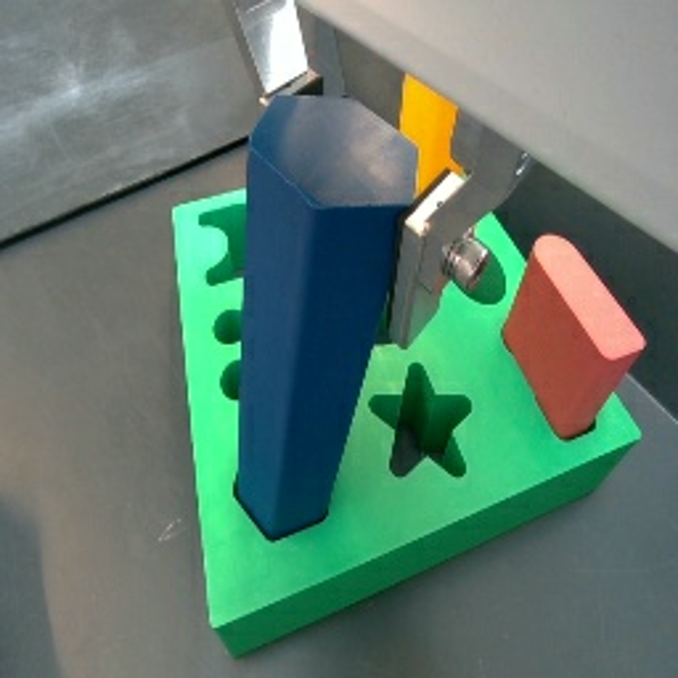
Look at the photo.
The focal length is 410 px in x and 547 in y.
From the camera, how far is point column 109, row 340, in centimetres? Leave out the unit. 31.0
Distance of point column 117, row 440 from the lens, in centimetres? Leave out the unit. 27.0
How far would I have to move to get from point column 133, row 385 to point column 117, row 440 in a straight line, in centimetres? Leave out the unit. 3.3
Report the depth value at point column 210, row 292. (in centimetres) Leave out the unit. 26.6
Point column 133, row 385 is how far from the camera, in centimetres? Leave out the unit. 29.0
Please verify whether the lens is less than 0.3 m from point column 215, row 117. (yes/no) no
